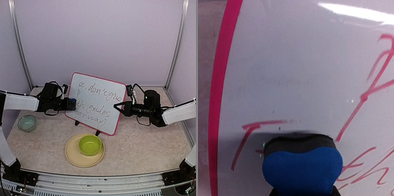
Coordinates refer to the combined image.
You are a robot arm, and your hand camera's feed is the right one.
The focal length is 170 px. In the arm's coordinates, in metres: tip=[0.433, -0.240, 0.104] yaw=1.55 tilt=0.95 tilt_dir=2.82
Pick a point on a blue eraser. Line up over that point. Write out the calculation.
Blue eraser: pixel (303, 168)
Going straight down, the gripper lands at: (303, 193)
Error right in the picture ≈ -0.010 m
Error up in the picture ≈ 0.013 m
Picture right, in the arm's axes = (cos(yaw), sin(yaw)) = (cos(1.55), sin(1.55)) = (0.021, 1.000)
Picture up, in the arm's axes = (-sin(yaw), cos(yaw)) = (-1.000, 0.021)
Move = error right × picture right + error up × picture up = -0.010 × (0.021, 1.000) + 0.013 × (-1.000, 0.021) = (-0.013, -0.010) m
New position = tip + move = (0.433, -0.240) + (-0.013, -0.010) = (0.420, -0.250) m
Distance to move = √((-0.013)² + (-0.010)²) = 0.016 m
Lined up before the move (within 0.02 m)? 0.016 < 0.02, so yes
